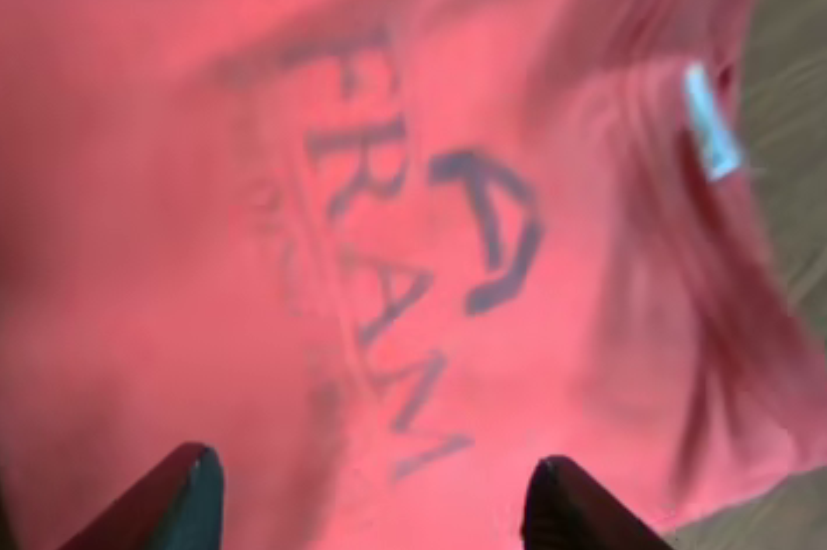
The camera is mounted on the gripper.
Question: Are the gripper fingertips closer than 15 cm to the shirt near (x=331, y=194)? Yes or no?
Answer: Yes

